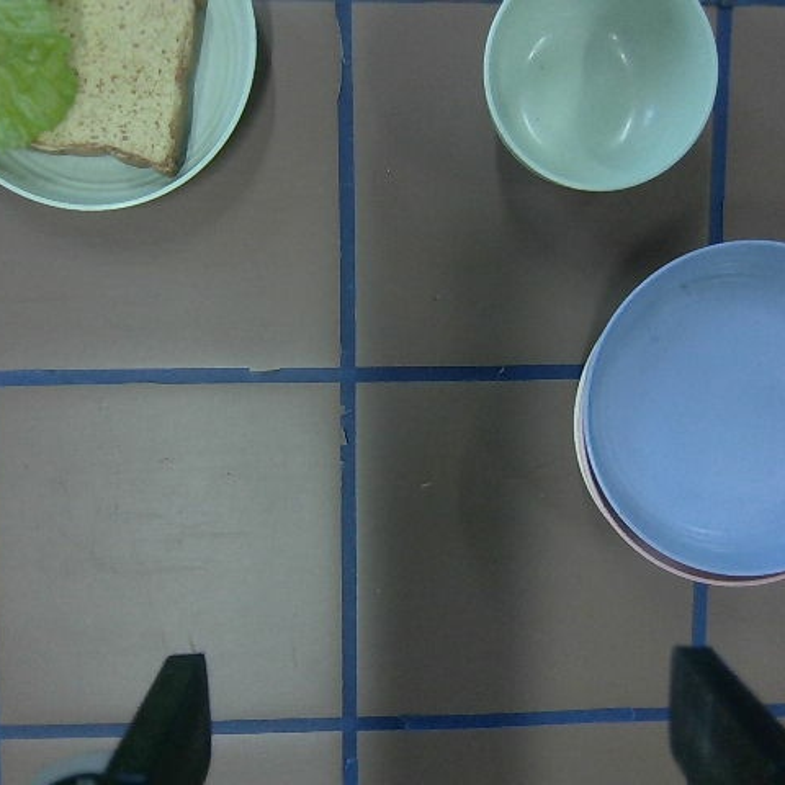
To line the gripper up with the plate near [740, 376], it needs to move 0.23 m right.
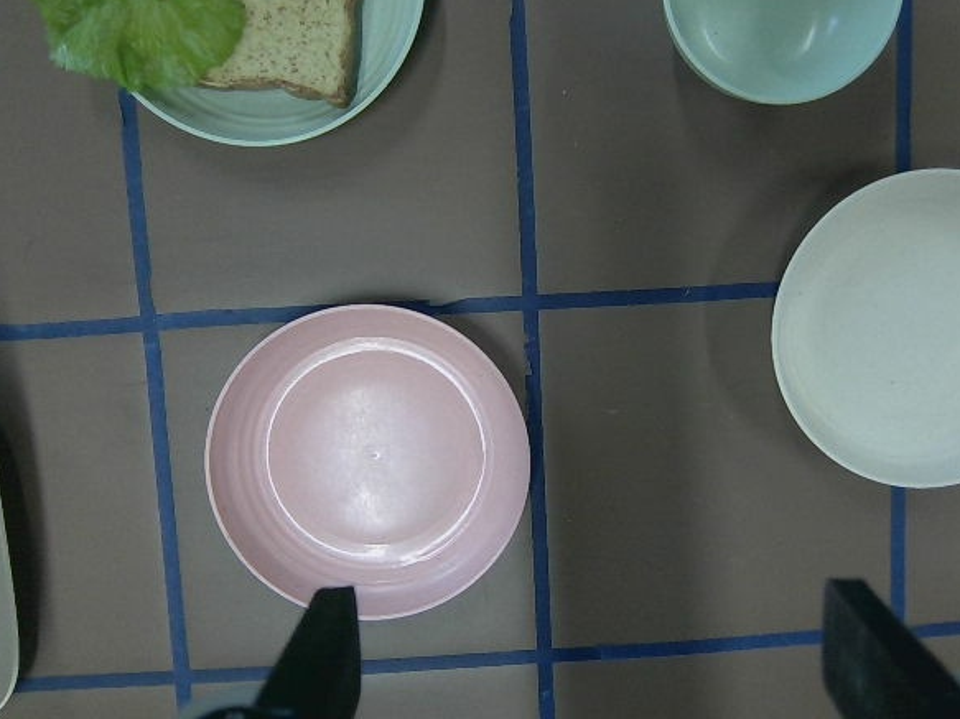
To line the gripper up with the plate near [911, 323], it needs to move 0.23 m right.
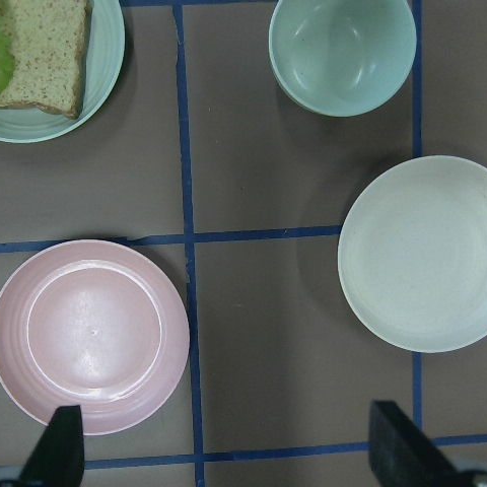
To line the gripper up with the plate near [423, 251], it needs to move 0.23 m right.
